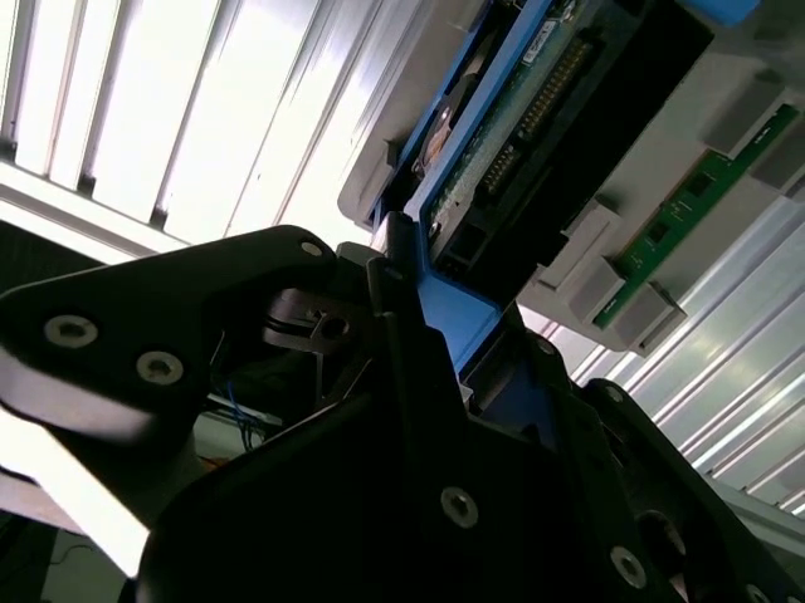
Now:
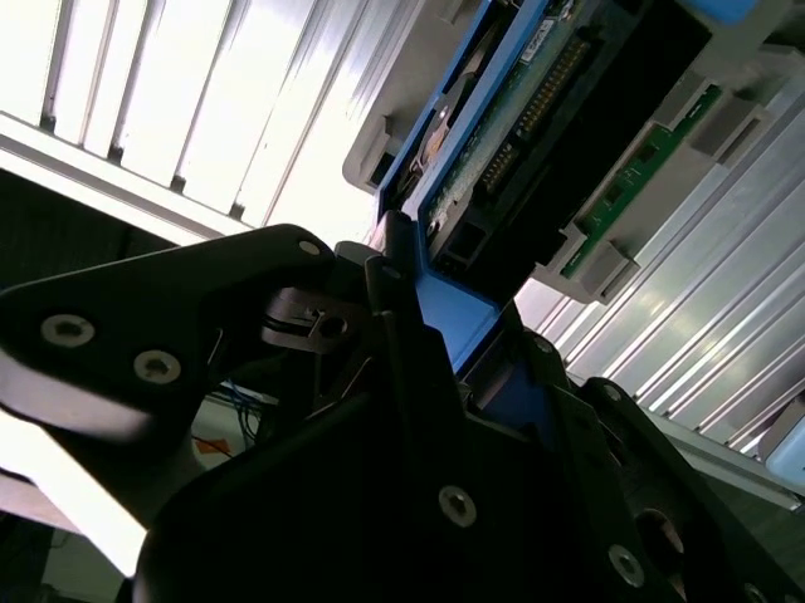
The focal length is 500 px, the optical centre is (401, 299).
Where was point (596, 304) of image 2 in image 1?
[634, 356]
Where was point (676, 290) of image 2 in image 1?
[730, 337]
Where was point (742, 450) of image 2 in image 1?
[794, 511]
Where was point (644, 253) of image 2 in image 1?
[693, 300]
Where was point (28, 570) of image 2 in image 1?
[27, 586]
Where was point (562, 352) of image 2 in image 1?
hidden
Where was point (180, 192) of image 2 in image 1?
[161, 229]
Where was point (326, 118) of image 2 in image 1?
[328, 146]
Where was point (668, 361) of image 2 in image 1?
[714, 415]
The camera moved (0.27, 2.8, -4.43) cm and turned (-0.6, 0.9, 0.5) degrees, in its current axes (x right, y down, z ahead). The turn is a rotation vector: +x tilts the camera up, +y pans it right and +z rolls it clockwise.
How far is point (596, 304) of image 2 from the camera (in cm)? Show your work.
Match in image 1: (634, 356)
Lens distortion: small
With the camera's turn undone = (634, 356) rotated by (0.6, -0.9, -0.5) degrees = (625, 348)
Disparity in y = 348 − 304 = 44 px
Pixels from centre = 348 − 299 = 49 px
Depth = (focal length × move down − pixels from centre × move ahead) ÷ disparity = (500 × 2.8 − 49 × (-4.43)) ÷ 44 = (1400 − (-217.07)) ÷ 44 = 1617.07 ÷ 44 = 36.8 cm
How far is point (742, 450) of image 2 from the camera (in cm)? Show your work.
Match in image 1: (794, 511)
Lens distortion: small
With the camera's turn undone = (794, 511) rotated by (0.6, -0.9, -0.5) degrees = (782, 499)
Disparity in y = 499 − 450 = 49 px
Pixels from centre = 499 − 299 = 200 px
Depth = (focal length × move down − pixels from centre × move ahead) ÷ disparity = (500 × 2.8 − 200 × (-4.43)) ÷ 49 = (1400 − (-886)) ÷ 49 = 2286 ÷ 49 = 46.7 cm
